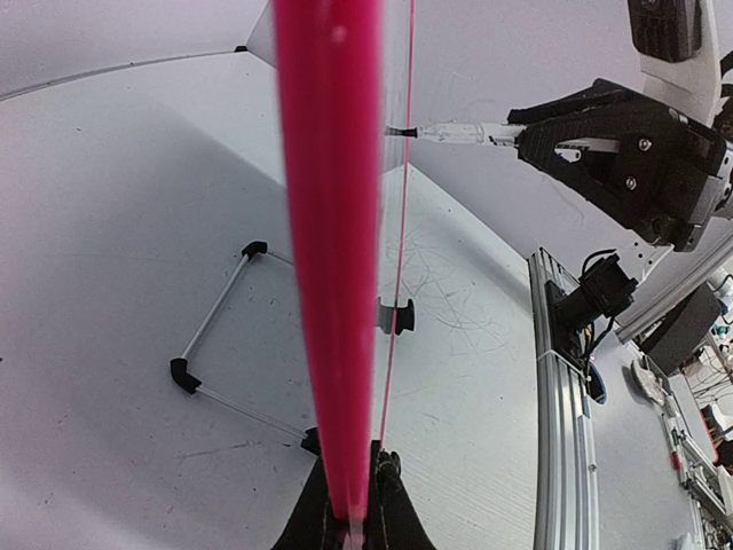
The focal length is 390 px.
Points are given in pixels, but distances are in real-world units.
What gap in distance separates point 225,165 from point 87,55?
0.28 metres

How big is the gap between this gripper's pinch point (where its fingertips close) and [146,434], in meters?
0.17

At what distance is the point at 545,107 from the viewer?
0.16 meters

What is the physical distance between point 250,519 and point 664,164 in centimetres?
30.1

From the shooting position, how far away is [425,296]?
44.9cm

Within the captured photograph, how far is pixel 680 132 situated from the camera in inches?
5.27

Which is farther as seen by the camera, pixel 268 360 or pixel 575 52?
pixel 575 52

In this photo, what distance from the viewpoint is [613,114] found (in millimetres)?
142

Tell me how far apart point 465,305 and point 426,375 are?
151 millimetres

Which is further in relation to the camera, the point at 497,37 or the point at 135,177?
the point at 497,37

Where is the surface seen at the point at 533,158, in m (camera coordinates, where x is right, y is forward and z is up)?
(0.080, 0.160, 0.049)

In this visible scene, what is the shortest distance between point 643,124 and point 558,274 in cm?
63.8

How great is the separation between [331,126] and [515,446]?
0.42 metres

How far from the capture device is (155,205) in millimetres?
320

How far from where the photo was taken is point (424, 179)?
0.69 meters

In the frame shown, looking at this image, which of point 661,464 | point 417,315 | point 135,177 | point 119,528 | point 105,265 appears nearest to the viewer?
point 119,528

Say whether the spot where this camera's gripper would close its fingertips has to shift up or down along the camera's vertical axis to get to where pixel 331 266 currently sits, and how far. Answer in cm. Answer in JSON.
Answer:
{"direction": "up", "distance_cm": 5.2}

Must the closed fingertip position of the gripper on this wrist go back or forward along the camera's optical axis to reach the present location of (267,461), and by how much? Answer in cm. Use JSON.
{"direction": "forward", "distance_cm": 13.8}

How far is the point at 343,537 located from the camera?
6.5cm

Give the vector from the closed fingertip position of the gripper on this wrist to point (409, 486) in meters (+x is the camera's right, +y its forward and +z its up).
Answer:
(0.041, 0.176, -0.118)

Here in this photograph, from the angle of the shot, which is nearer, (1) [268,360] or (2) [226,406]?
(2) [226,406]

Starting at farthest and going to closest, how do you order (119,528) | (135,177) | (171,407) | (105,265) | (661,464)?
(661,464)
(135,177)
(105,265)
(171,407)
(119,528)

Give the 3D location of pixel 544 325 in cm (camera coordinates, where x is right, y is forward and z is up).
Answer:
(29.4, 55.8, -9.1)

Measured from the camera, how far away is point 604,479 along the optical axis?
1.287 ft

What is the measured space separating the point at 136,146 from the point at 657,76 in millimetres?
443

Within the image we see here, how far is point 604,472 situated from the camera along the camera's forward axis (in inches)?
15.82

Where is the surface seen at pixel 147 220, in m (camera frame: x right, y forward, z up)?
(-0.182, 0.304, 0.041)
